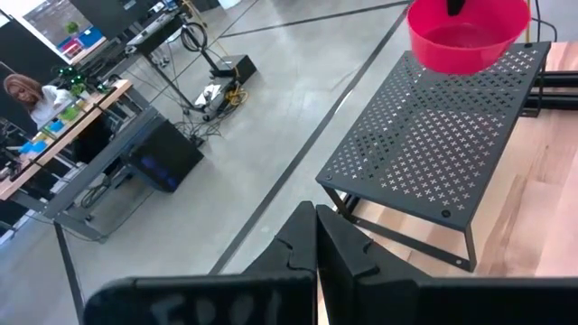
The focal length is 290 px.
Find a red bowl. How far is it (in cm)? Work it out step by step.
Location: (446, 52)
Edge pixels: (410, 37), (517, 37)
Span in pixels = 517 - 410 = 107 px
Real span ≈ 10.9 cm
Distance = focal length · real span / span in pixels = 290 · 10.9 / 107 = 29.5 cm
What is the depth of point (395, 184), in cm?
38.0
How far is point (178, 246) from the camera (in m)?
2.06
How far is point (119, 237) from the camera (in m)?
2.49
